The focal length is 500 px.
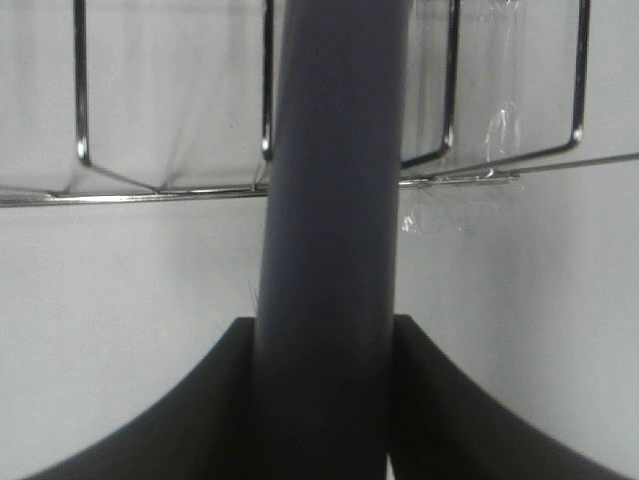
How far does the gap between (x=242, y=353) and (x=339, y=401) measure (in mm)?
25

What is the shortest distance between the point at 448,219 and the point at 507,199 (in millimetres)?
27

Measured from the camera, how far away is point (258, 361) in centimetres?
8.8

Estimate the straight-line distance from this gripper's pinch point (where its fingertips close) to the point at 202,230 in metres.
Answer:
0.10

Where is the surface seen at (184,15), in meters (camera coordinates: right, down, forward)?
(-0.051, -0.078, 0.191)

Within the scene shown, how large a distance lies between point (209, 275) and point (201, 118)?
0.06 m

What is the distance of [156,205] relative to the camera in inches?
7.72

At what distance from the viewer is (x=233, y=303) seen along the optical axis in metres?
0.20

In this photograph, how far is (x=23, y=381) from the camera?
0.19m

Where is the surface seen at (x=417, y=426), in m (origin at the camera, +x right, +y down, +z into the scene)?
(0.018, 0.037, 0.092)

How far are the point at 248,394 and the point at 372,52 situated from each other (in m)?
0.07

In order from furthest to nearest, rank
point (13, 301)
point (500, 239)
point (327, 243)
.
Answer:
1. point (500, 239)
2. point (13, 301)
3. point (327, 243)

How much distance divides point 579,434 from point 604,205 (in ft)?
0.34

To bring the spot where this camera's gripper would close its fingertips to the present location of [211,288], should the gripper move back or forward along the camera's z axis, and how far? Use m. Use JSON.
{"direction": "forward", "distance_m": 0.081}

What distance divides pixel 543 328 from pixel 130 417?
177 millimetres

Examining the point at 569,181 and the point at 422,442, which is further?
the point at 569,181

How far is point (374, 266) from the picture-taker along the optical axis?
0.09 m

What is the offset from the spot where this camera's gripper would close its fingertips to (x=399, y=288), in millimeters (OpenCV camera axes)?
(34, -4, 90)

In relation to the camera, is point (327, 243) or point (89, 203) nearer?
point (327, 243)

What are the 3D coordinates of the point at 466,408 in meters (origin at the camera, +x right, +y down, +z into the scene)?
(0.023, 0.029, 0.078)

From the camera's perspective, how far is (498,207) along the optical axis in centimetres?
21.4

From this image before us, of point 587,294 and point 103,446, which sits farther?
point 587,294

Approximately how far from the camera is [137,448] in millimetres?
66

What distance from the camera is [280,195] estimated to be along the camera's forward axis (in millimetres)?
89

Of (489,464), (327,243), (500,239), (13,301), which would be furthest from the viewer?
(500,239)

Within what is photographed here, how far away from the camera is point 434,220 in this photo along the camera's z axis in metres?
0.21

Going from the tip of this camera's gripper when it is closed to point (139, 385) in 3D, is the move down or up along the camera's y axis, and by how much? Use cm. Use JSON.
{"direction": "down", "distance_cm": 3.3}
